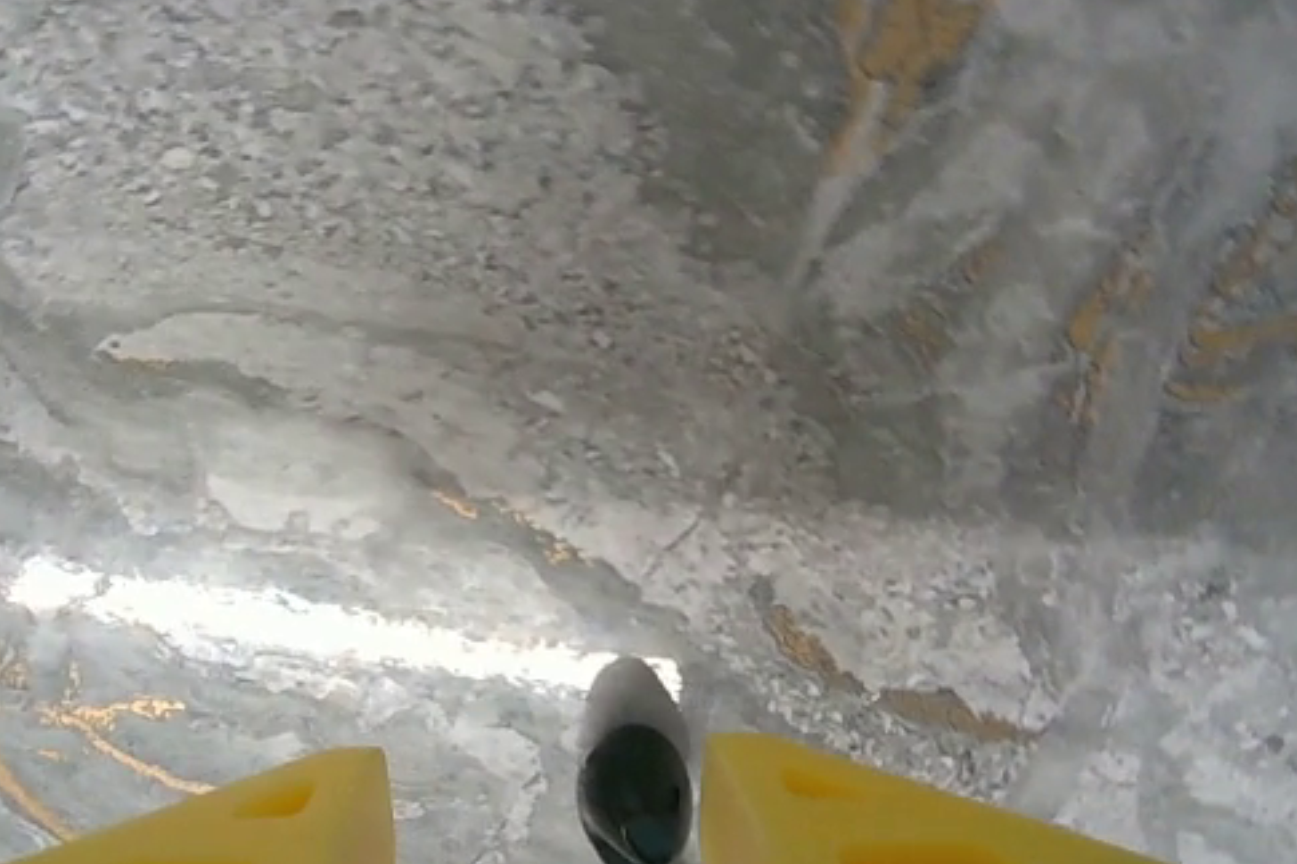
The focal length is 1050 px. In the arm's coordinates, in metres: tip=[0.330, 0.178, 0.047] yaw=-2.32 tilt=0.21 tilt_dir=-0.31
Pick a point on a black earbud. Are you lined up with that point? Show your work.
Black earbud: pixel (637, 790)
Going straight down, the gripper lands at: (567, 616)
Error right in the picture ≈ 0.009 m
Error up in the picture ≈ -0.018 m
Picture right, in the arm's axes = (cos(yaw), sin(yaw)) = (cos(-2.32), sin(-2.32)) = (-0.681, -0.732)
Picture up, in the arm's axes = (-sin(yaw), cos(yaw)) = (0.732, -0.681)
Move = error right · picture right + error up · picture up = 0.009 · (-0.681, -0.732) + (-0.018) · (0.732, -0.681) = (-0.019, 0.006) m
New position = tip + move = (0.330, 0.178) + (-0.019, 0.006) = (0.311, 0.184) m
Length of the move = √((-0.019)² + 0.006²) = 0.01992 m
Lined up (within 0.02 m)? 0.01992 < 0.02, so yes
